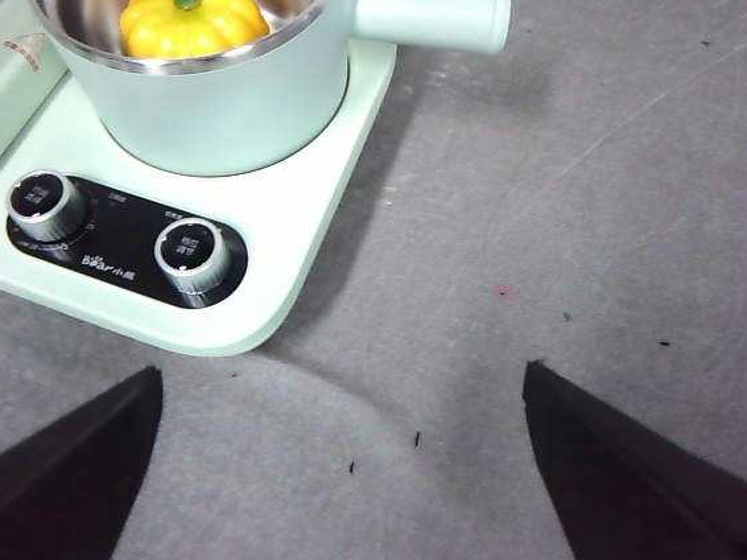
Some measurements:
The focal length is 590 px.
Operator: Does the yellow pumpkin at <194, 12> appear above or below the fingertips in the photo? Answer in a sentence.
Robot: The yellow pumpkin at <194, 12> appears above the fingertips in the photo.
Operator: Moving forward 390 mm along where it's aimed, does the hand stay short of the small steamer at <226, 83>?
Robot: nope
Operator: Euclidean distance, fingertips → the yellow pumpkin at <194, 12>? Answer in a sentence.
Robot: The gap from the gripper tips to the yellow pumpkin at <194, 12> is around 26.2 cm.
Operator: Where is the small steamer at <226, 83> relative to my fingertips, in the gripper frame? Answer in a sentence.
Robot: In the gripper's frame, the offset from the fingertips to the small steamer at <226, 83> is 5.3 cm to the left, 4.1 cm up and 17.5 cm forward.
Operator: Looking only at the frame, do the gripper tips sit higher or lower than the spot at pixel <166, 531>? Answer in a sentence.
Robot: In the frame, the gripper tips appear higher than the spot at pixel <166, 531>.
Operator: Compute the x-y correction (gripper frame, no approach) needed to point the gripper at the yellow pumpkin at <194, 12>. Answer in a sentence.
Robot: To line the gripper up with the yellow pumpkin at <194, 12> in its own frame, it should move 7.9 cm to the left and 7.0 cm up.
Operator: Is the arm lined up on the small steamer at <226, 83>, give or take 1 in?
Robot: nope
